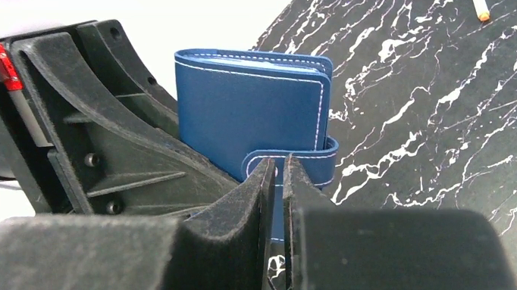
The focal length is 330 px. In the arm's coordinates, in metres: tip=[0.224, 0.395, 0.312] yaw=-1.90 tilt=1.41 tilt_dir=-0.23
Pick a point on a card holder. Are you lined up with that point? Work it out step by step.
Card holder: at (253, 95)
Where the gripper would land if lowered vertically: (427, 247)
Error right in the picture ≈ -0.001 m
Error up in the picture ≈ 0.027 m
Picture right, in the arm's axes = (cos(yaw), sin(yaw)) = (cos(-1.90), sin(-1.90)) = (-0.323, -0.946)
Picture up, in the arm's axes = (-sin(yaw), cos(yaw)) = (0.946, -0.323)
Move = error right · picture right + error up · picture up = -0.001 · (-0.323, -0.946) + 0.027 · (0.946, -0.323) = (0.026, -0.008) m
Target = tip + move = (0.224, 0.395) + (0.026, -0.008) = (0.250, 0.387) m
Length of the move = √(0.026² + (-0.008)²) = 0.027 m
Lined up (within 0.02 m)? 0.027 ≥ 0.02, so no
